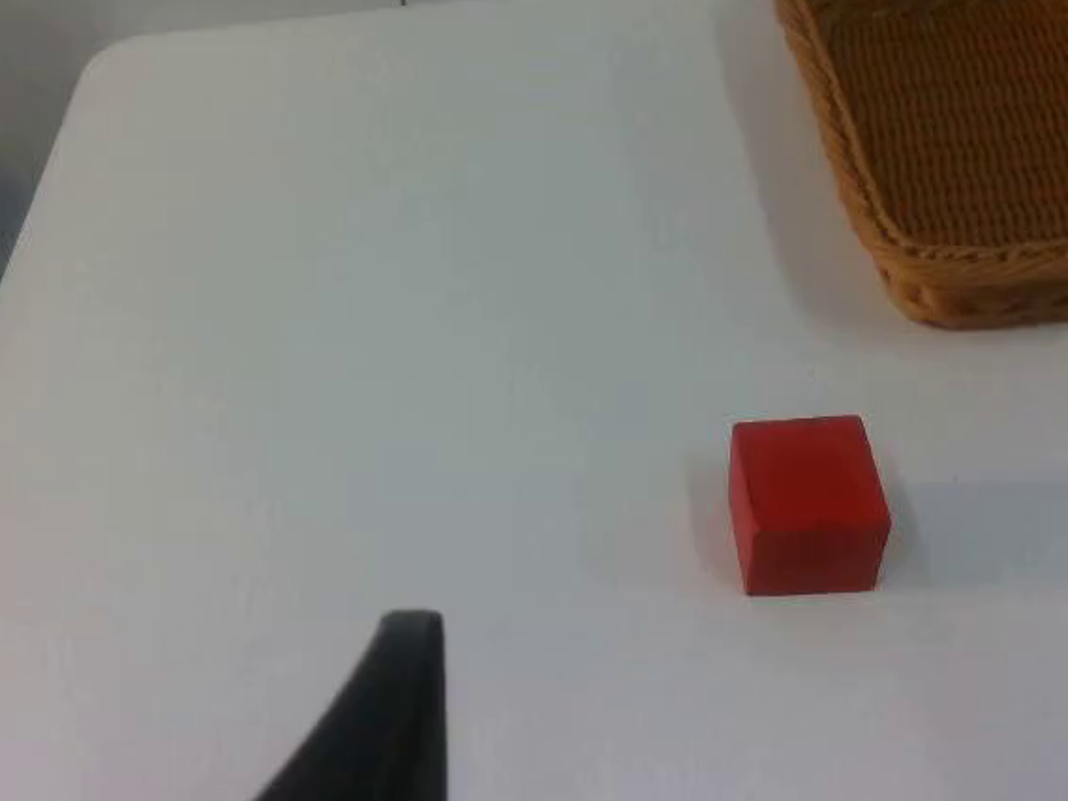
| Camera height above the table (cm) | 40.6 |
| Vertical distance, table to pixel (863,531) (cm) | 4.5 |
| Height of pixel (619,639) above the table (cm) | 0.0 |
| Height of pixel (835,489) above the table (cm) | 5.1 |
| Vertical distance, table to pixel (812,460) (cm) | 5.0 |
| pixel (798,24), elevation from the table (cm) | 6.8 |
